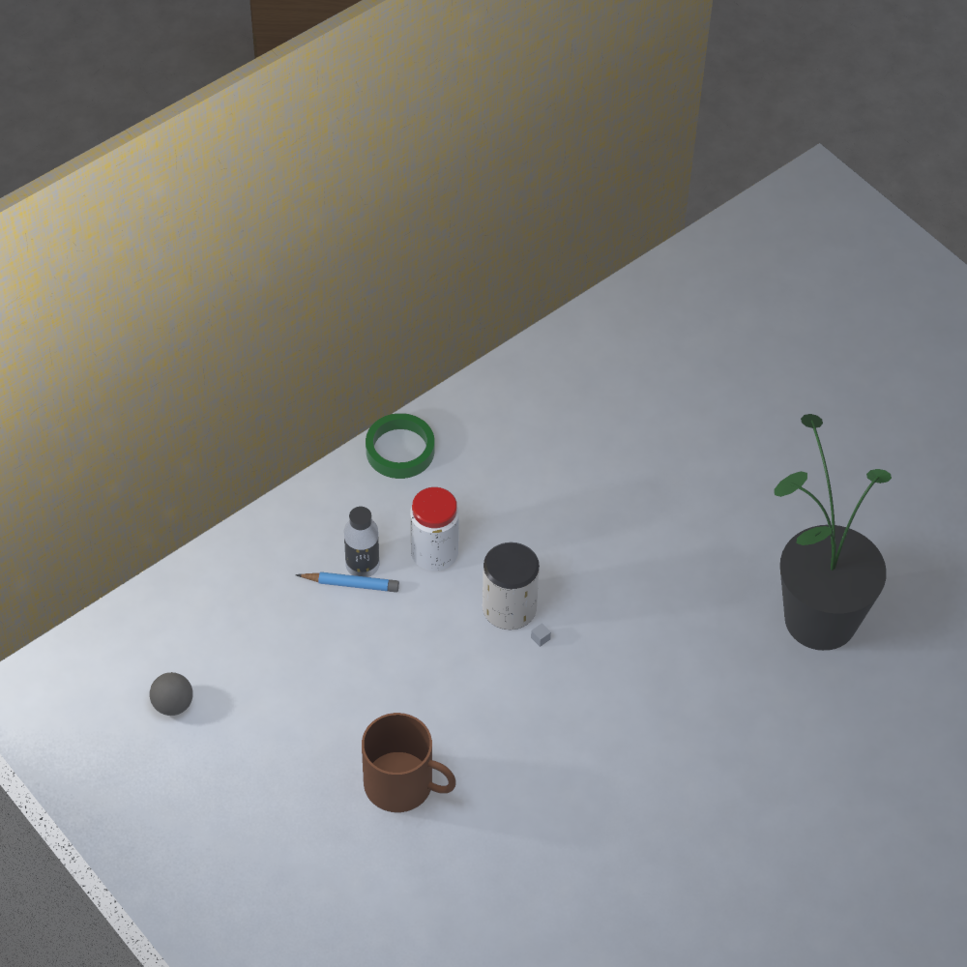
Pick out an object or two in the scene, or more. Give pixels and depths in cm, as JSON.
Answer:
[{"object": "block", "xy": [541, 634], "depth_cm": 323.5}, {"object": "jar", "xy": [434, 529], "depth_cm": 323.0}]

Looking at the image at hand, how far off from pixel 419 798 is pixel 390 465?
0.524 metres

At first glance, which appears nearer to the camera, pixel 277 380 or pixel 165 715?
pixel 165 715

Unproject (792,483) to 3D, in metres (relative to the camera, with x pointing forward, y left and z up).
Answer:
(3.069, -0.393, -0.001)

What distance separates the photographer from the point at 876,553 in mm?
3190

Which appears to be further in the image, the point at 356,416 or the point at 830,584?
the point at 356,416

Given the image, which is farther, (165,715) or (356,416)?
(356,416)

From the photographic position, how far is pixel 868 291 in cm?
361.6

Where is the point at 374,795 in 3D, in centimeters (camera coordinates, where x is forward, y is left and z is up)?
(308.2, 13.9, -39.8)

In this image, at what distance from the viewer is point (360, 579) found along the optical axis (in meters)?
3.284

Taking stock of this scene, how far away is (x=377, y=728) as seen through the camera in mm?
3077

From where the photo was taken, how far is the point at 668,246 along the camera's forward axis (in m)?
3.662

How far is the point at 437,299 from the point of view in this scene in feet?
12.765

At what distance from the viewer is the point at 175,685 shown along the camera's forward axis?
3.138m

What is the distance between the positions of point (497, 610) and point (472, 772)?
226 mm

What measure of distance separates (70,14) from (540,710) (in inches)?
99.40

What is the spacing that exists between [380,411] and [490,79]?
0.669 metres

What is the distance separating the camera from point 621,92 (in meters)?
3.842
